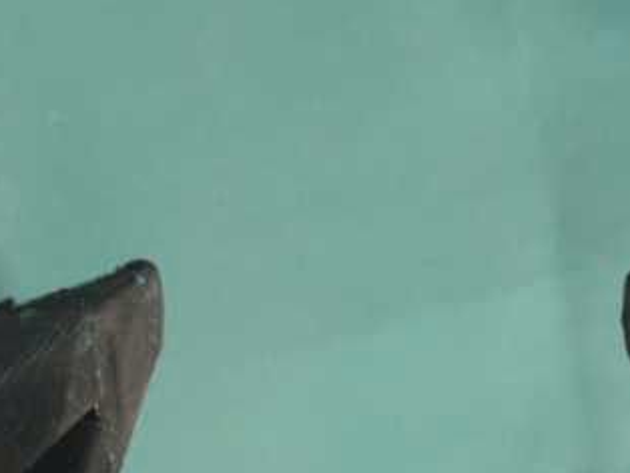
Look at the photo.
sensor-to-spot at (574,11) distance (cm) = 39.1
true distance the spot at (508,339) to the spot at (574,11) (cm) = 11.3
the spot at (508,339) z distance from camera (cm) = 43.2
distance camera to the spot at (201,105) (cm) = 38.7
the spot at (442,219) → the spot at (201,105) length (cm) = 8.6
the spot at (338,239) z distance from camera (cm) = 40.9
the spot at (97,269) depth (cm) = 40.2
